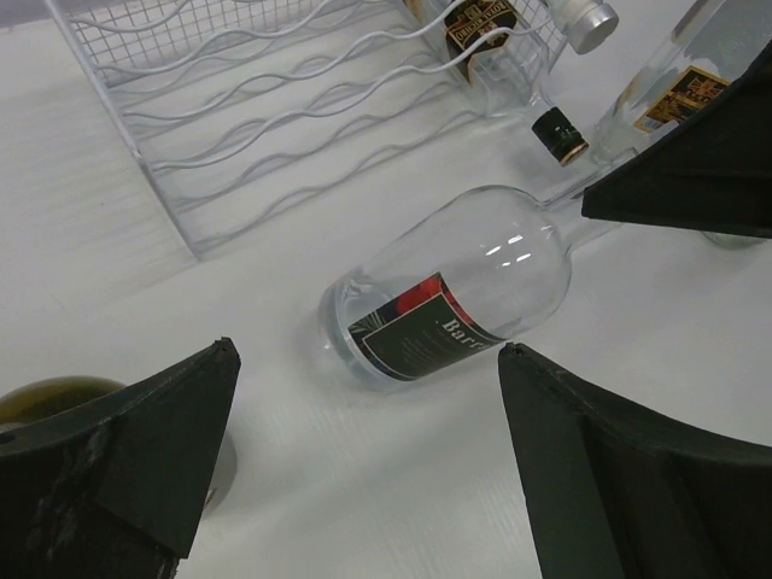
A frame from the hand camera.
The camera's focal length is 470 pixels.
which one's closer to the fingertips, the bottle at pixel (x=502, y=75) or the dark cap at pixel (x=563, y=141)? The dark cap.
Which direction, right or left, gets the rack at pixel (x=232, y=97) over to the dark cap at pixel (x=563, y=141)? Right.
